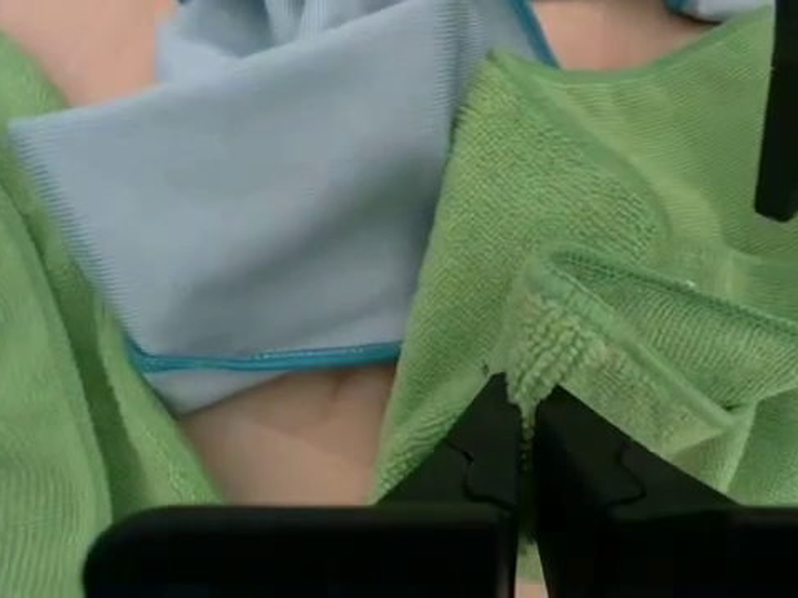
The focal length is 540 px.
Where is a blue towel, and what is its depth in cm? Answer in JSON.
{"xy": [240, 185], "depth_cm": 14.5}
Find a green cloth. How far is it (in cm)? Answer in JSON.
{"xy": [59, 454], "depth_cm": 14.5}
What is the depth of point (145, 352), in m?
0.15
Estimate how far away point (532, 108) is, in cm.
16.0
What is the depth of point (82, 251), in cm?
14.1
